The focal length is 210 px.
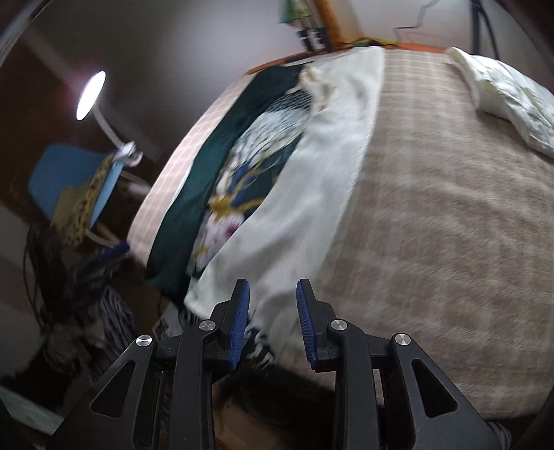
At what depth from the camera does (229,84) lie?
26.02 inches

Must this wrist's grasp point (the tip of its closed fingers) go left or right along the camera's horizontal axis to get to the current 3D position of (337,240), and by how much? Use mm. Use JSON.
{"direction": "right", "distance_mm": 48}

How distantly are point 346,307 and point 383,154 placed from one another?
0.456ft

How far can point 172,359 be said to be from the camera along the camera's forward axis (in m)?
0.06

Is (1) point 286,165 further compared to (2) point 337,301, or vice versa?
(1) point 286,165

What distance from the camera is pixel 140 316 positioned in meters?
0.74

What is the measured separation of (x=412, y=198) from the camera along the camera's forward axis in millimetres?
139

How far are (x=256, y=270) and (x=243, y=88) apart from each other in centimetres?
48.8

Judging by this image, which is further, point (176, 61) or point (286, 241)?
point (176, 61)

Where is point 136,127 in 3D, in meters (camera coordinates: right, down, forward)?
(-1.019, -0.768, 1.224)

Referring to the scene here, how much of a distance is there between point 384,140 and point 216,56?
710 millimetres

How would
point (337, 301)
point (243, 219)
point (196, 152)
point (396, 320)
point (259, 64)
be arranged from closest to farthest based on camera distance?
1. point (396, 320)
2. point (337, 301)
3. point (243, 219)
4. point (196, 152)
5. point (259, 64)

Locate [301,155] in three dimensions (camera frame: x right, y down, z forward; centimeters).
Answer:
(3.0, -7.7, 21.1)

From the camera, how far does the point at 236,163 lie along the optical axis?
0.866 feet

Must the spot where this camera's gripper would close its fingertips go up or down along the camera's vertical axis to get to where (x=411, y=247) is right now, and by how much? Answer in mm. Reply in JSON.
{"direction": "up", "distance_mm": 24}

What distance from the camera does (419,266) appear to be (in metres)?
0.12

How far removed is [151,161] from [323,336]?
5.782ft

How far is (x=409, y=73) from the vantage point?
21.0 centimetres

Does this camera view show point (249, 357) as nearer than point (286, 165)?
Yes

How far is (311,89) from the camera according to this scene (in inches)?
11.12

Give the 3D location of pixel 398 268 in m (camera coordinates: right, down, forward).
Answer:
(0.085, 0.026, 0.123)

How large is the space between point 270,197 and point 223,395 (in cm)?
36.2

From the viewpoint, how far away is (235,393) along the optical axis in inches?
11.85

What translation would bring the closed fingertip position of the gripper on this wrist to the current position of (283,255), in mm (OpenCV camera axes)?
(8, -17, 36)

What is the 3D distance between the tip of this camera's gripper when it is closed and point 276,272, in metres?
0.03

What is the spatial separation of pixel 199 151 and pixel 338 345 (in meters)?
0.37

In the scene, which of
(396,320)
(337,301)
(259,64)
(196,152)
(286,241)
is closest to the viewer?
(396,320)
